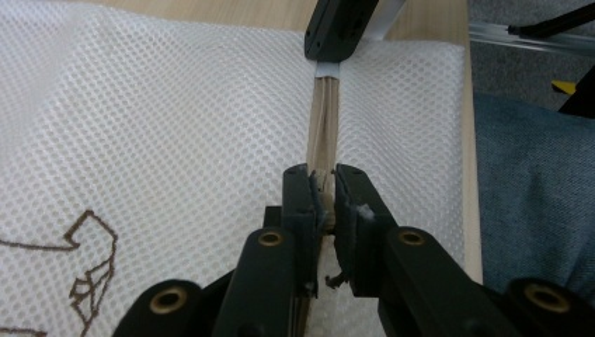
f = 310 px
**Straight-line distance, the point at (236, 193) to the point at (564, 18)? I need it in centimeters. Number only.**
143.1

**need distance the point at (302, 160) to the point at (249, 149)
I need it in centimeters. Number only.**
2.7

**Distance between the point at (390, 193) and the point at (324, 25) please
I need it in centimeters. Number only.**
8.8

